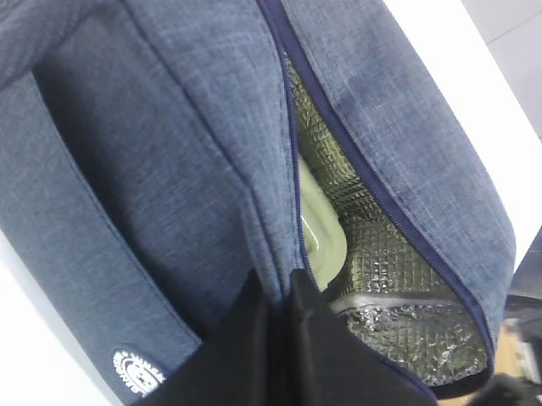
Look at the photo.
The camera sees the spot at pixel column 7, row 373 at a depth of 21 cm.
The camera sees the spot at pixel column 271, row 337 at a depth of 9 cm.
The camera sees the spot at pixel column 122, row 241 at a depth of 13 cm.
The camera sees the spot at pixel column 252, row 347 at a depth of 8 cm.
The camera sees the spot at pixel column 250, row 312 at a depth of 9 cm.
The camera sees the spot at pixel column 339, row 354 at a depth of 8 cm.
